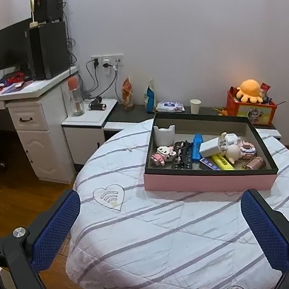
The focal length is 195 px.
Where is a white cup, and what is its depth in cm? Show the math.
Position in the image: (164, 133)
Opposite edges: (154, 136), (174, 135)
Size in the image = sqrt((174 - 154)^2 + (136 - 135)^2) = 20 px
True size ≈ 5.2 cm
Depth = focal length * true size / size in the image = 195 * 5.2 / 20 = 50.7 cm
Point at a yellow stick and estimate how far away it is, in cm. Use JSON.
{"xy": [222, 162], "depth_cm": 43.2}
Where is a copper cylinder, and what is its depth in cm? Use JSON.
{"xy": [254, 162], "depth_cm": 38.6}
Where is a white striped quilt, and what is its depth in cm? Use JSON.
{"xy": [163, 236], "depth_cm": 29.7}
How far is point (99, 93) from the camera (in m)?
1.46
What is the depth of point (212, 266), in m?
0.24
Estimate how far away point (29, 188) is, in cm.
122.8
